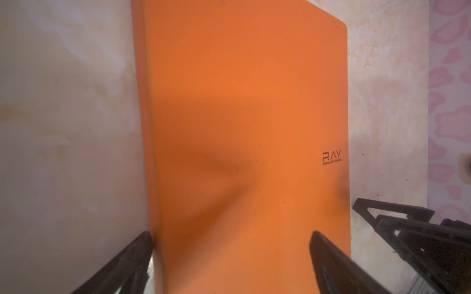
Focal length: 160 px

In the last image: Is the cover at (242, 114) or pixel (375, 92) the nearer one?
The cover at (242, 114)
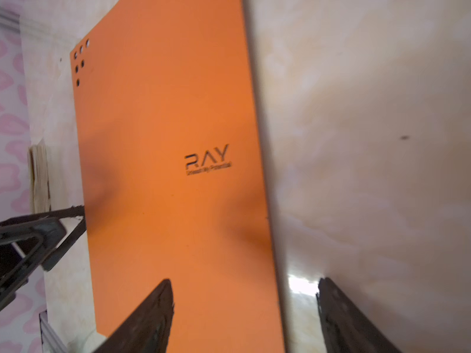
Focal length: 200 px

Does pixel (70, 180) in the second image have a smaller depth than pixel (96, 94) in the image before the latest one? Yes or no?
No
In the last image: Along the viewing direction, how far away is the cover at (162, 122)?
15.1 centimeters
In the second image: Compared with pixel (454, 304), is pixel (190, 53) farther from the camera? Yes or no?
Yes
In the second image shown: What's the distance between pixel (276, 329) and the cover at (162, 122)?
14.6 centimeters
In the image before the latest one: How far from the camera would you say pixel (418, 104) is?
40.5 centimeters
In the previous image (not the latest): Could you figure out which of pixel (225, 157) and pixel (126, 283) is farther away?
Pixel (225, 157)
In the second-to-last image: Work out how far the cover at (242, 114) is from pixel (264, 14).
7.9 centimeters
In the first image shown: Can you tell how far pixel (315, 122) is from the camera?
16.8 centimeters
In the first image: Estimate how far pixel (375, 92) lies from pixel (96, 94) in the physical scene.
37.5 centimeters
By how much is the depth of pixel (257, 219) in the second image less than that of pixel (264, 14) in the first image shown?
2.2 centimeters
